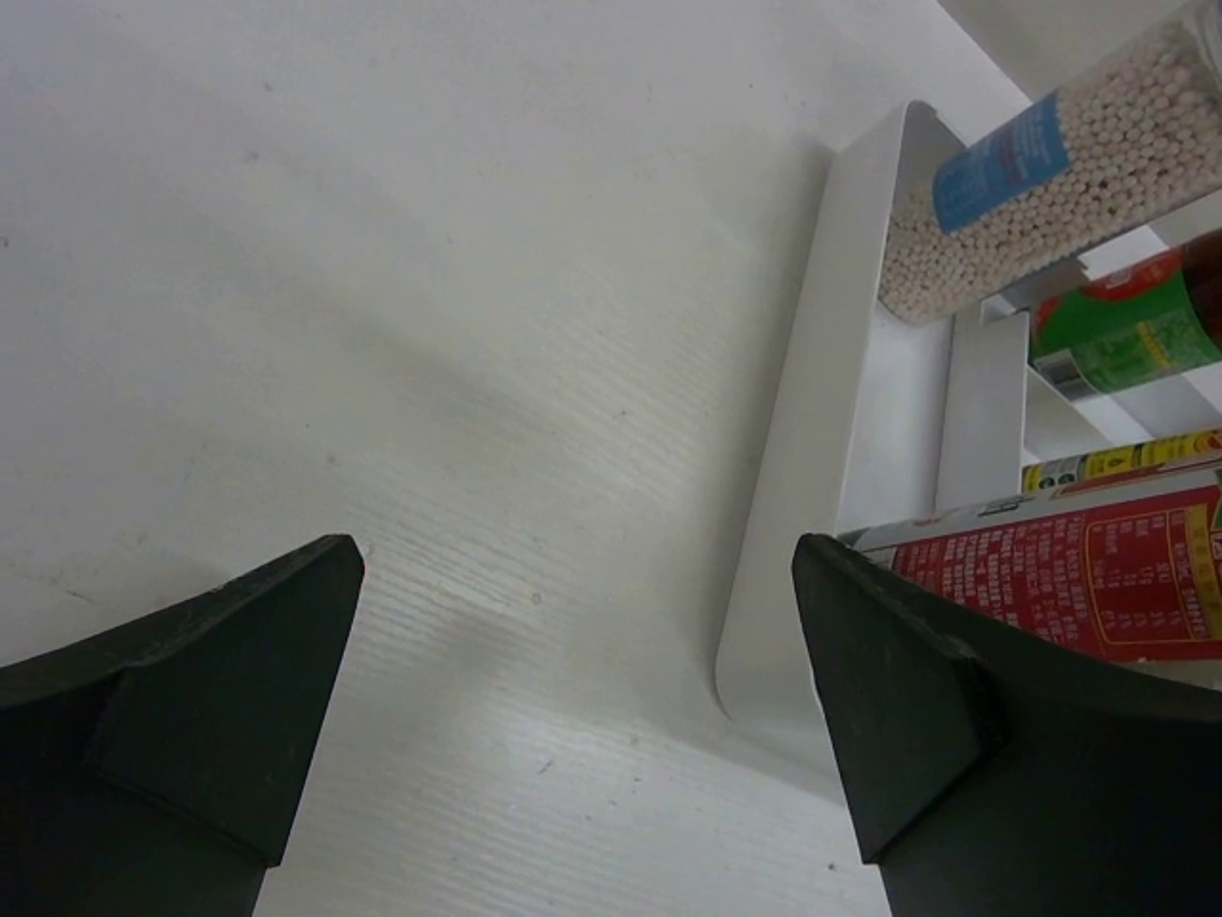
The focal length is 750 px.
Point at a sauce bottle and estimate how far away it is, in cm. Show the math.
Location: (1138, 325)
Opposite edges: (1116, 274), (1159, 378)
Size in the image = √((1159 - 1116)² + (378 - 274)²) = 113 px
Actual size ≈ 4.9 cm
Depth = focal length · actual size / size in the image = 750 · 4.9 / 113 = 32.5 cm
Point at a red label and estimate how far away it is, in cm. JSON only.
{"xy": [1114, 581], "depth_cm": 16.6}
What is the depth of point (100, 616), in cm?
16.0
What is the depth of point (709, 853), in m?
0.22
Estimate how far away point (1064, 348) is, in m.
0.34
